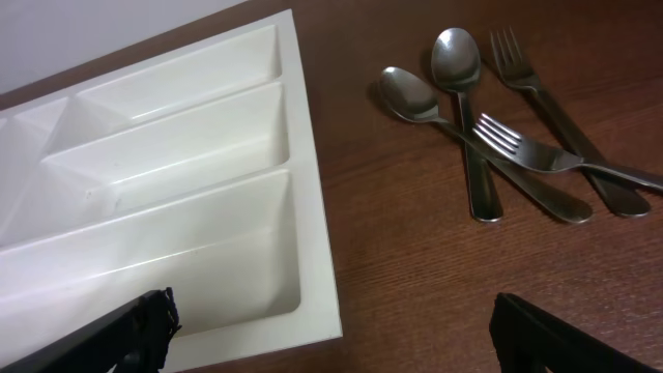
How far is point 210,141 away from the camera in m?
0.316

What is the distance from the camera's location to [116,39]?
541mm

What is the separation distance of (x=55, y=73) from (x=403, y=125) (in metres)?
0.606

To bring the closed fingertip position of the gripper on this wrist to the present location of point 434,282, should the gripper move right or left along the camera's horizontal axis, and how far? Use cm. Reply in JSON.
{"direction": "right", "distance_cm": 6.4}

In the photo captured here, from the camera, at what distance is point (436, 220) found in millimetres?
227

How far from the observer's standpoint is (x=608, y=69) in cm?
26.7

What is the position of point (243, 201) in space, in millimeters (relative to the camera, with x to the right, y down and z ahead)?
(-59, 11, 234)

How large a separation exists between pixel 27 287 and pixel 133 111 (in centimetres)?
20.7

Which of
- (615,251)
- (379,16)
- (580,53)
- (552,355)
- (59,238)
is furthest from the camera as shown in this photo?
(379,16)

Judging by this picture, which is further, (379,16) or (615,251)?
(379,16)

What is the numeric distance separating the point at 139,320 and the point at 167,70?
35.3 cm

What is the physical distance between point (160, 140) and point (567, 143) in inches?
13.18

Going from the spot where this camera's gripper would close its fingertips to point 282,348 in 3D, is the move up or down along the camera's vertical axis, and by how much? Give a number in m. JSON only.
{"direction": "down", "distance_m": 0.039}

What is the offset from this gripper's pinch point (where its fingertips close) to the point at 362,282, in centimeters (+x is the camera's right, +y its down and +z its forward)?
(2.2, 2.7, 12.0)

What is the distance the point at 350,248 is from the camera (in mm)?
230

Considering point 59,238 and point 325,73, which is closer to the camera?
point 59,238

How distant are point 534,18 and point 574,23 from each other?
35mm

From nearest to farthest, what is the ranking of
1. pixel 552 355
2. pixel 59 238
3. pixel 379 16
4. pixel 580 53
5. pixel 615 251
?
1. pixel 552 355
2. pixel 615 251
3. pixel 59 238
4. pixel 580 53
5. pixel 379 16

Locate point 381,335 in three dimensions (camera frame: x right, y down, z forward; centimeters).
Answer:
(3.1, 8.6, 19.2)

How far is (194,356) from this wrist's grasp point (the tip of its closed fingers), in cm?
10.1

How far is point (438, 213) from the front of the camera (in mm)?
230

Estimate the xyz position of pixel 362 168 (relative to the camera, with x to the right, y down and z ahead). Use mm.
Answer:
(27, -14, 270)

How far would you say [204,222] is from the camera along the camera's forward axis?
24.3cm

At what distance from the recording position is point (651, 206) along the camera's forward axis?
0.197m

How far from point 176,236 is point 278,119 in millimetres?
130

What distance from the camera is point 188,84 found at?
1.247 feet

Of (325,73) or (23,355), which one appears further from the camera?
(325,73)
